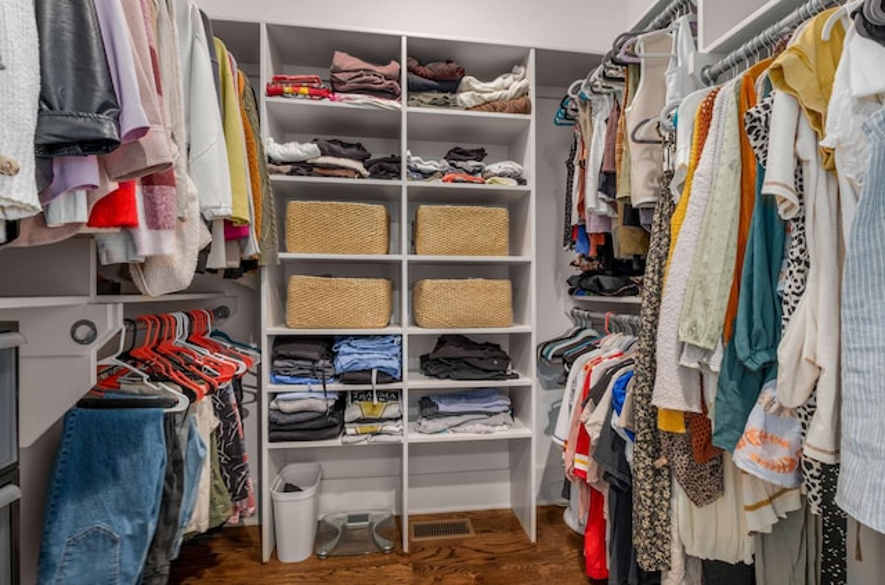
Q: Tell me the depth offset from the clothes hanger at (141, 379) to the wicker storage basket at (338, 303). Measure in m.
A: 0.50 m
Q: Which is further into the scene, the white trash can at (296, 511) or the leopard print garment at (647, 414)?
A: the white trash can
Q: What distance separates the point at (505, 25) from the camera? Measure in m.
A: 2.39 m
Q: How far into the scene is the point at (546, 263), counting from the camera? Measure in m.
A: 2.49 m
Q: Give the depth of the point at (73, 69) relative to the camera. Measure in m.
A: 0.89 m
Q: If I'm looking through this camera, how far away is the point at (375, 357)? Measure in m.
A: 2.05 m
Q: how far between the white trash can at (296, 511) and the clothes hanger at (141, 379)
Measure in m.
A: 0.77 m
